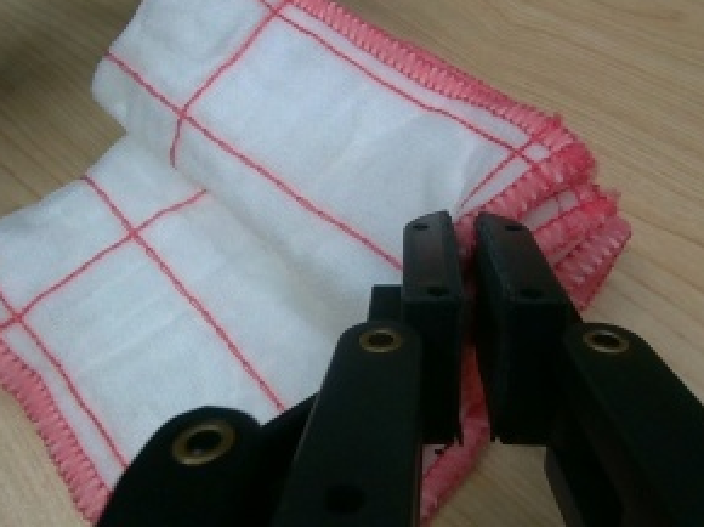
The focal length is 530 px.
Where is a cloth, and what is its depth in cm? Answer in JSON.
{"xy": [159, 297], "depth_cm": 12.3}
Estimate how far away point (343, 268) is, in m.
0.11
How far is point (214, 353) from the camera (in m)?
0.11
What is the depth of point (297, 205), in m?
0.12
